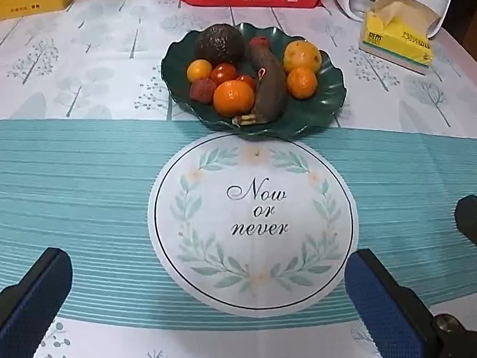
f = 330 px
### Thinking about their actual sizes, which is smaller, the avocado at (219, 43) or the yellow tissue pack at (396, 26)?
the avocado

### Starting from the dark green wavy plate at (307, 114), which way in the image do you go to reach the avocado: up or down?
up

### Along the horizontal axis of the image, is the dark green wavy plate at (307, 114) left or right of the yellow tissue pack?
left

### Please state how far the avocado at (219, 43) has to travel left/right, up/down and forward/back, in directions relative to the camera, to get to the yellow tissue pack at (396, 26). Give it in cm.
31.2 cm right / 8.5 cm up / 7.1 cm forward

